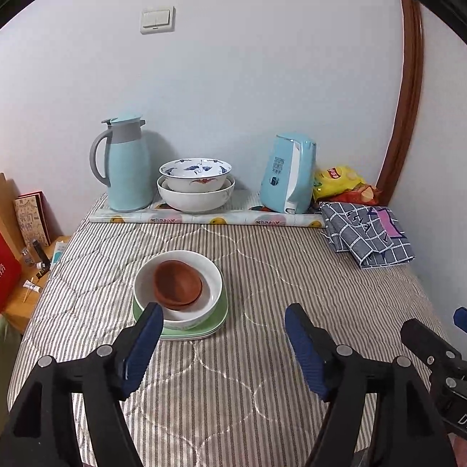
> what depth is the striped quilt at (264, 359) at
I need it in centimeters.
29 cm
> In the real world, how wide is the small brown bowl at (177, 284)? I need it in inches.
3 in
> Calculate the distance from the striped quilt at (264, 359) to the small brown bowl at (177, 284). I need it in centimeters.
17 cm
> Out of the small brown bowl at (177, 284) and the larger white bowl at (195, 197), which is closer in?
the small brown bowl
